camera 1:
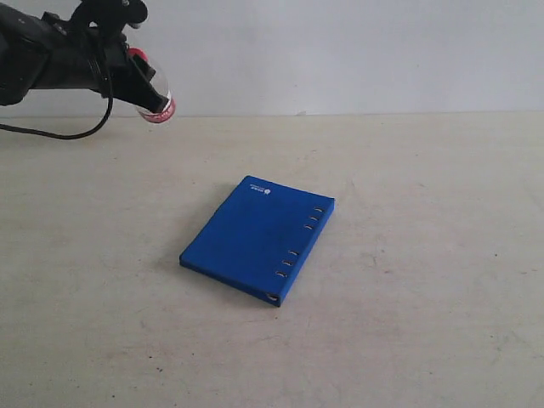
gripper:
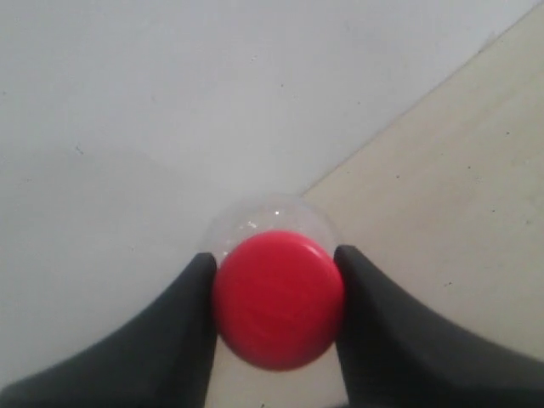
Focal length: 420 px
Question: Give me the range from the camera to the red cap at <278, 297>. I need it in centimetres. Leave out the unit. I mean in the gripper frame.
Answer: 10.6

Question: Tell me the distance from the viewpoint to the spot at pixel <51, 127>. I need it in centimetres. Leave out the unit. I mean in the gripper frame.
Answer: 27.4

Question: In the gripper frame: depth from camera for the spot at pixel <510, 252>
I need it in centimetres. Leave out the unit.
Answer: 29.7

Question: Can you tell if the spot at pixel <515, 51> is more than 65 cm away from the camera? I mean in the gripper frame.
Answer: No.

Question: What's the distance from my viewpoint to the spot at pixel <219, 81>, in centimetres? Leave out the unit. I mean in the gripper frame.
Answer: 30.3

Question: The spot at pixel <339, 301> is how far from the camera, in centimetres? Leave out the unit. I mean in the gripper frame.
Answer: 11.0

